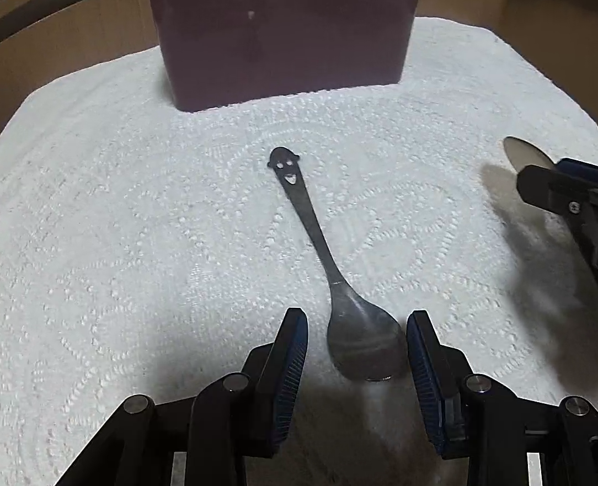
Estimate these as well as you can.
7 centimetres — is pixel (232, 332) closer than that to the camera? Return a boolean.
False
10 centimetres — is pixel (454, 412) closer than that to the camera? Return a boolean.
True
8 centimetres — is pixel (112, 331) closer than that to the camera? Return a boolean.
False
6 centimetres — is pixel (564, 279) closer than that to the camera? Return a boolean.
False
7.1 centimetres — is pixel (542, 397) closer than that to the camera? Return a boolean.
False
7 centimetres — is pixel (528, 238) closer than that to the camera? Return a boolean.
False
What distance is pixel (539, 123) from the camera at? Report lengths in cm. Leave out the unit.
21.0
